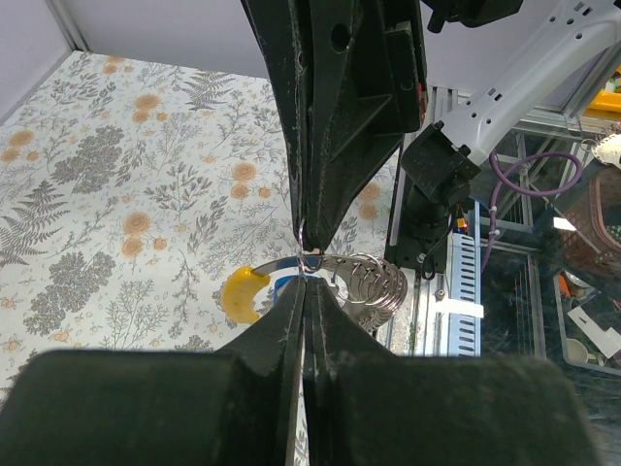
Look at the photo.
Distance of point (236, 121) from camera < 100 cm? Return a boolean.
True

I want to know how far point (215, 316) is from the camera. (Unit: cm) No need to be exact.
49

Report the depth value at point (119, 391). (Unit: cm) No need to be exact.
3

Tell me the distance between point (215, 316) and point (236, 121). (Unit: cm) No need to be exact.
37

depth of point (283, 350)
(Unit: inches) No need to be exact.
3

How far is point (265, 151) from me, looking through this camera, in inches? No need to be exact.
25

